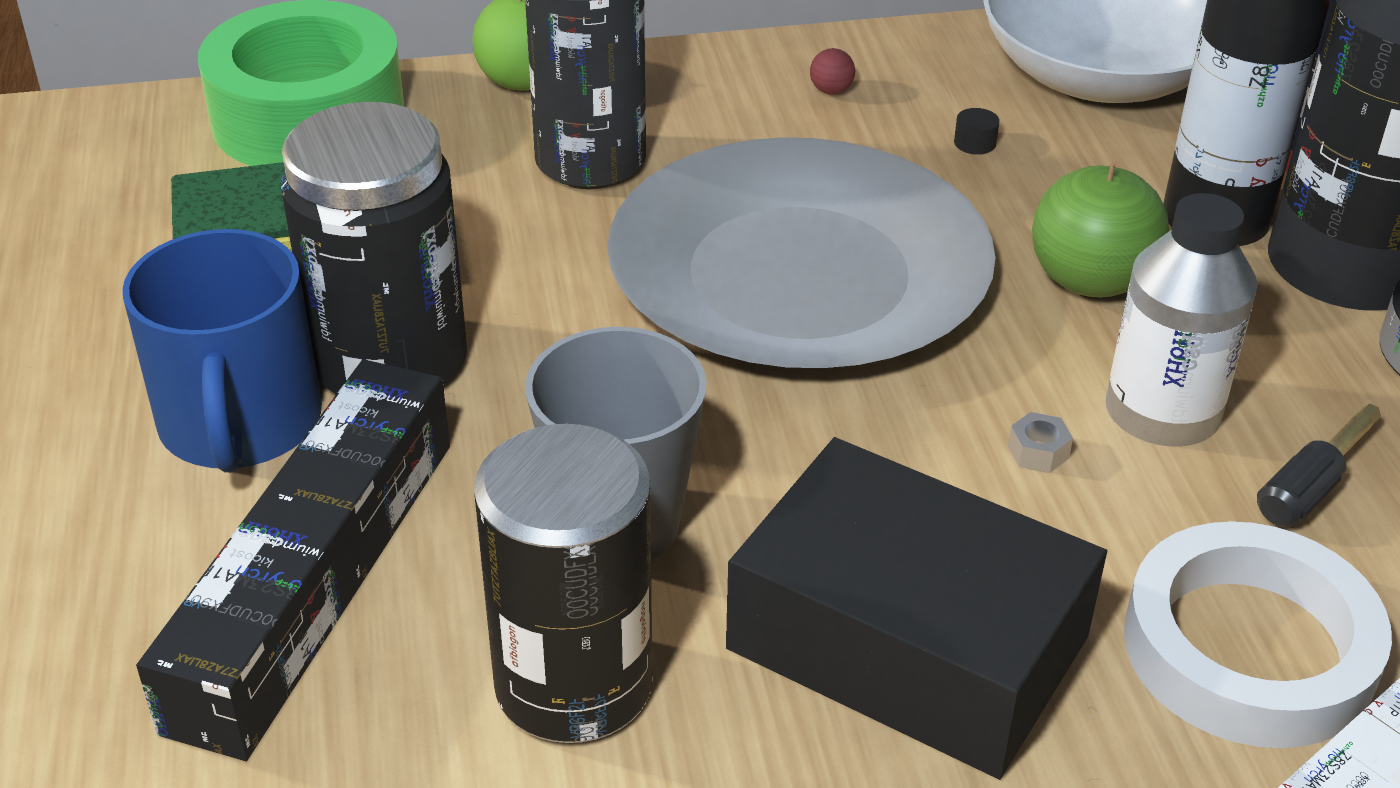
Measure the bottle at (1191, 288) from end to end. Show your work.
Real size ≈ 12.5 cm
Edge pixels: (1153, 443), (1215, 195)
Apparent size = √((1215 - 1153)² + (443 - 195)²) = 256 px
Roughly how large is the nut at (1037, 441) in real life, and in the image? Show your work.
Real size ≈ 2.9 cm
Edge pixels: (1009, 436), (1070, 448)
Apparent size = √((1070 - 1009)² + (448 - 436)²) = 62 px
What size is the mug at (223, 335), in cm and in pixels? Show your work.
Real size ≈ 11.4 cm
Edge pixels: (198, 232), (256, 463)
Apparent size = √((256 - 198)² + (463 - 232)²) = 238 px
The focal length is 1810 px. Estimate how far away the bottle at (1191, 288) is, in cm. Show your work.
Distance = focal length · real size / apparent size = 1810 · 12.5 / 256 = 88.4 cm
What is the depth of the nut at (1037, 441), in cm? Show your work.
Distance = focal length · real size / apparent size = 1810 · 2.9 / 62 = 84.7 cm
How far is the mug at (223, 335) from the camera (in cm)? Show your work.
Distance = focal length · real size / apparent size = 1810 · 11.4 / 238 = 86.7 cm
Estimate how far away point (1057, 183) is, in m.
0.94
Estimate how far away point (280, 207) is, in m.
0.95
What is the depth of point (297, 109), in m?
1.02
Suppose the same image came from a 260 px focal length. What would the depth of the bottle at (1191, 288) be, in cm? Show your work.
Distance = focal length · real size / apparent size = 260 · 12.5 / 256 = 12.7 cm
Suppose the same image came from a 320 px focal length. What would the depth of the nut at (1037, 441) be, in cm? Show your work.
Distance = focal length · real size / apparent size = 320 · 2.9 / 62 = 15.0 cm
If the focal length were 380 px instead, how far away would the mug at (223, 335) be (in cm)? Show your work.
Distance = focal length · real size / apparent size = 380 · 11.4 / 238 = 18.2 cm
